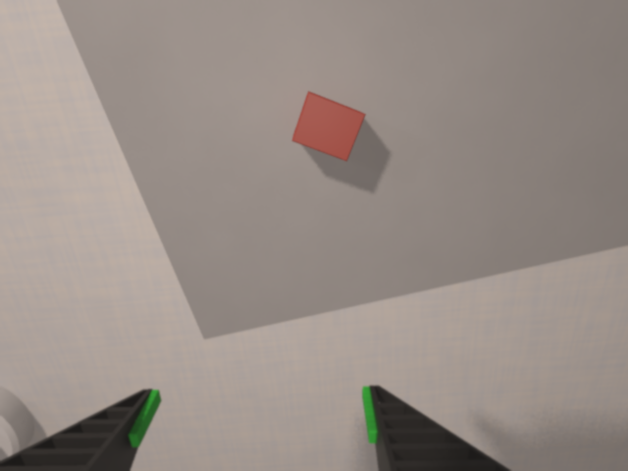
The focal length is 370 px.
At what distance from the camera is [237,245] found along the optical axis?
0.823ft

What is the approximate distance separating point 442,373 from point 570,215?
14.9 centimetres

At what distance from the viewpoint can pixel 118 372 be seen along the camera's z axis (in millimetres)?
289

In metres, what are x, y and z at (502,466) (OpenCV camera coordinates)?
(0.045, 0.055, 0.090)

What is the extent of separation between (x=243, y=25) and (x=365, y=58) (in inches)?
2.72

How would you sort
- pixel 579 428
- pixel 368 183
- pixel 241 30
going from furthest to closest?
pixel 579 428 > pixel 368 183 > pixel 241 30

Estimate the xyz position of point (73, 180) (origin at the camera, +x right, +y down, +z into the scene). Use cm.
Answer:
(-15.0, -3.5, 23.2)

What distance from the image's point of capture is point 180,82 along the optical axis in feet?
0.697

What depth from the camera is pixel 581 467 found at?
341mm

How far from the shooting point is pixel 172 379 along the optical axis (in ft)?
0.960

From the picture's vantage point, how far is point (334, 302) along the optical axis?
26.9cm

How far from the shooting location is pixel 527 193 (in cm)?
24.2

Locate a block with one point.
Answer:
(328, 126)

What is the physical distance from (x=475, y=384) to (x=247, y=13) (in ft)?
1.012

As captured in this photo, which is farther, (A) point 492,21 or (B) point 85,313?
(B) point 85,313

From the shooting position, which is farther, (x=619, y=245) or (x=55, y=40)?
(x=619, y=245)

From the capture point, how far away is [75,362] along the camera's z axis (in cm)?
28.4

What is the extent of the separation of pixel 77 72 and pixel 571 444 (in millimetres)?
470
